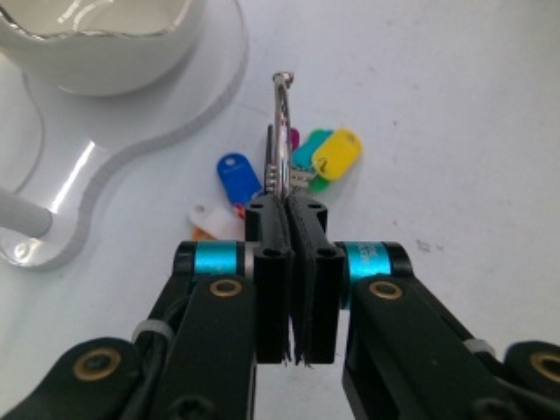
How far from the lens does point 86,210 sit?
234 millimetres

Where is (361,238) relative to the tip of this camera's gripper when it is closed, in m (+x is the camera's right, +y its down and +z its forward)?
(0.049, 0.011, 0.123)

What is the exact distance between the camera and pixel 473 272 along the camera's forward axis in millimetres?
231

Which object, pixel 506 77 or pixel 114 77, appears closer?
pixel 114 77

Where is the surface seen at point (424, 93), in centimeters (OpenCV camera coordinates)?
(9.8, -7.9, 26.8)

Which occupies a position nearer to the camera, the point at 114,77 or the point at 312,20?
the point at 114,77

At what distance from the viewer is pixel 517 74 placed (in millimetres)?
273

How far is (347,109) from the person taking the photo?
26.4 centimetres

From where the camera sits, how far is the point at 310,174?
238mm

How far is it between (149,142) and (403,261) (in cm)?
20.2

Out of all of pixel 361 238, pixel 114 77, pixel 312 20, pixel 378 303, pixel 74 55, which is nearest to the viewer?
pixel 378 303

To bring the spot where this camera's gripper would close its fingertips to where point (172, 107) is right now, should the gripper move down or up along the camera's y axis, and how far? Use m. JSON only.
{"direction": "up", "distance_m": 0.075}

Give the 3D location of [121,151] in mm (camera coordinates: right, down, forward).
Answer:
(-104, -39, 240)

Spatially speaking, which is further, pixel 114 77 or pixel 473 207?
pixel 473 207

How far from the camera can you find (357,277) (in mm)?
85

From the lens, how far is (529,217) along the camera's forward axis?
0.241 meters

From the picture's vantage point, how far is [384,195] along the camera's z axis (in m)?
0.245

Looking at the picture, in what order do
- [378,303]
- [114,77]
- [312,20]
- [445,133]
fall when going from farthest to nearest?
[312,20], [445,133], [114,77], [378,303]

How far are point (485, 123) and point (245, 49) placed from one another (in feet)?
0.554

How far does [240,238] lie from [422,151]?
0.131 m

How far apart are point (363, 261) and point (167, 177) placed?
189 millimetres

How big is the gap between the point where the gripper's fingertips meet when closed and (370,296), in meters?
0.046

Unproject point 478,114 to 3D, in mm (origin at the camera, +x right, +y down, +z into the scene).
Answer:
(131, -63, 263)

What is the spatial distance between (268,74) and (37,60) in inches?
5.84

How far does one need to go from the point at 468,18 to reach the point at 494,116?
0.269ft

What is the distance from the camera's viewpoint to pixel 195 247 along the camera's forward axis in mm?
89

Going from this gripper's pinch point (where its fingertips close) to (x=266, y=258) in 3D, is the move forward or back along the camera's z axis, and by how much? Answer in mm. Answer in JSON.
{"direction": "back", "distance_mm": 30}
